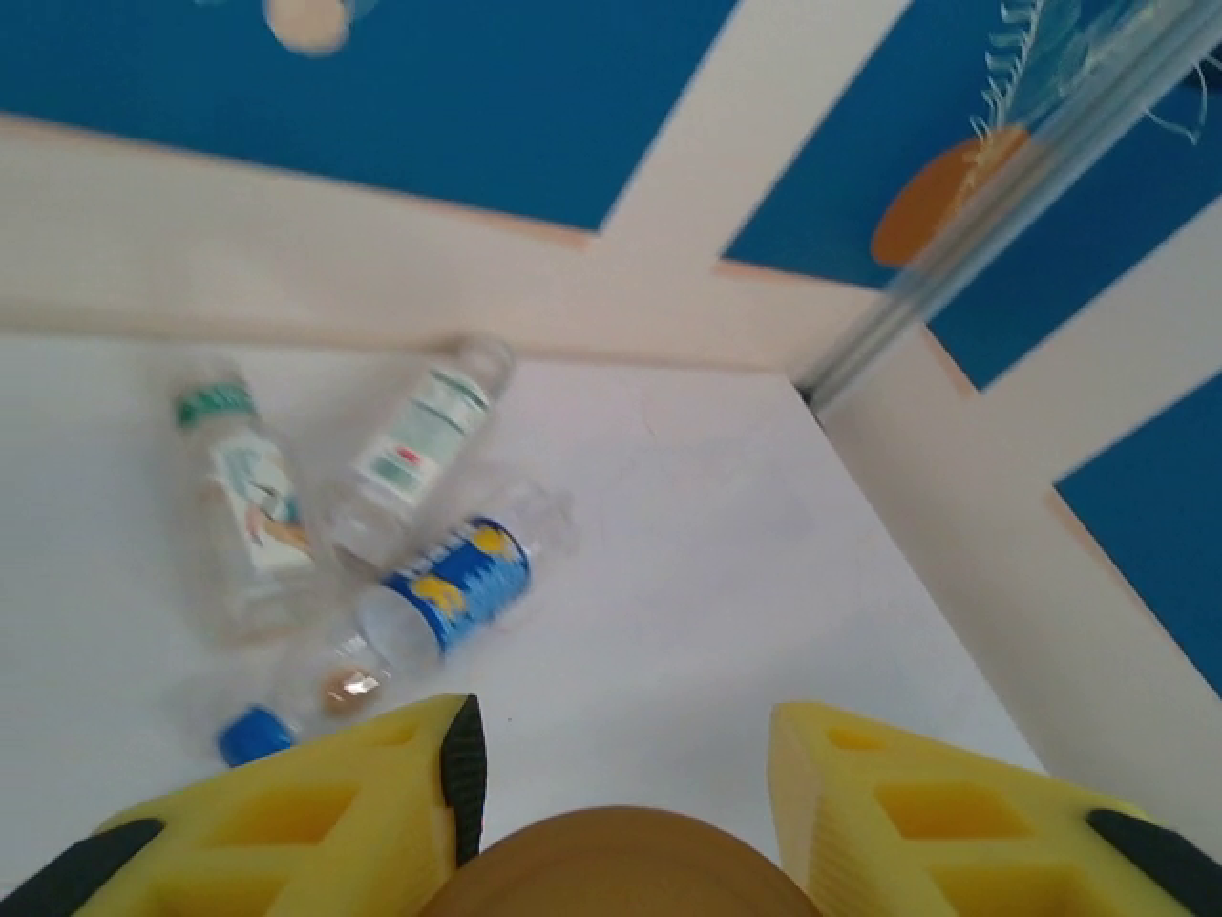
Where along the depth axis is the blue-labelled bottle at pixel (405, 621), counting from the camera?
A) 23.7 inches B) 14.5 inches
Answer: B
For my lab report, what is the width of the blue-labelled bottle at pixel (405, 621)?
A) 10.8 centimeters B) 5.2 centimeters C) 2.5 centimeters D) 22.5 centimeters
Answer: B
